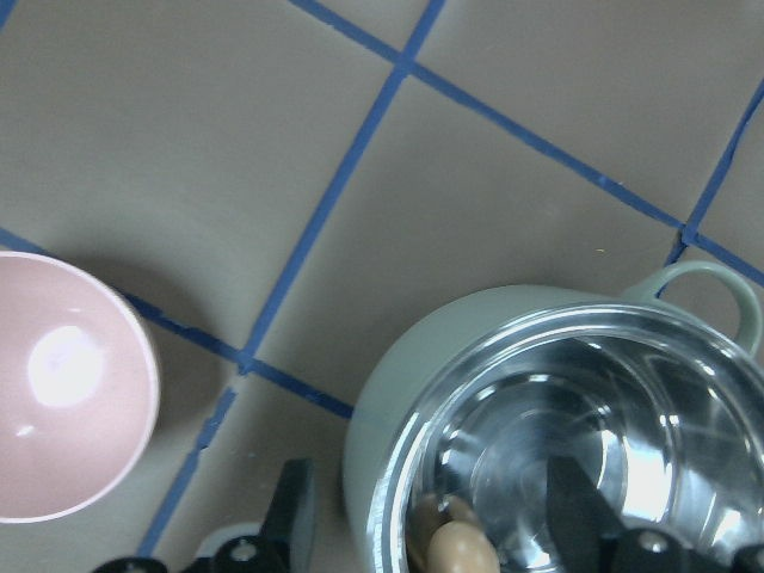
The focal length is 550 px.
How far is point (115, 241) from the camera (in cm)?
36.6
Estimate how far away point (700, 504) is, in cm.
33.7
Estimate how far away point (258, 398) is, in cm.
38.1
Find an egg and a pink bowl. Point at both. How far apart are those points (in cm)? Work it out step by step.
Egg: at (460, 548), depth ~ 33.7 cm
Pink bowl: at (78, 363), depth ~ 35.7 cm
Gap in the image plane ~ 26.9 cm
Depth gap = 35.7 - 33.7 = 2.0 cm
Straight-line distance = sqrt(gap in the image plane**2 + depth gap**2) = sqrt(26.9**2 + 2.0**2) = 27.0 cm
